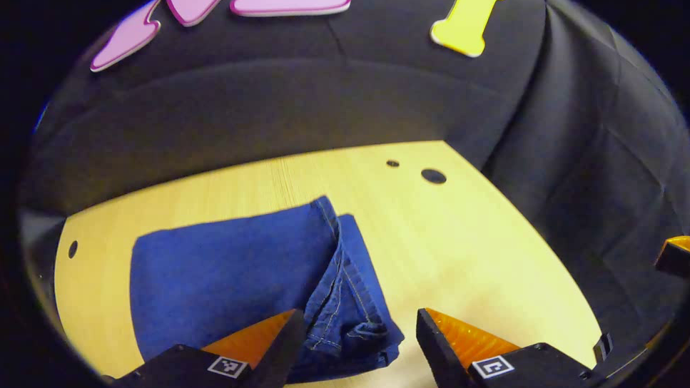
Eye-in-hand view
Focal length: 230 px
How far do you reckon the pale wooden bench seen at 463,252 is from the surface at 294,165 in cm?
31.9 cm

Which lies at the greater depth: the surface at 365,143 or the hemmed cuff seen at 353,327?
The surface at 365,143

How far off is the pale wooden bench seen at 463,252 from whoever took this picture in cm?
27.5 cm

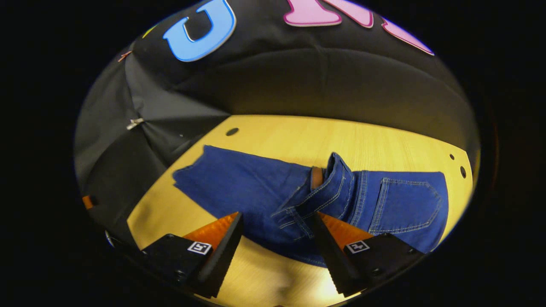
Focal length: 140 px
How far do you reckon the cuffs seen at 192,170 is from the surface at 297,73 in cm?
42.4 cm

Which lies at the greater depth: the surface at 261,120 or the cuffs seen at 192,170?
The surface at 261,120

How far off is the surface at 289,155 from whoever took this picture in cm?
32.7 cm

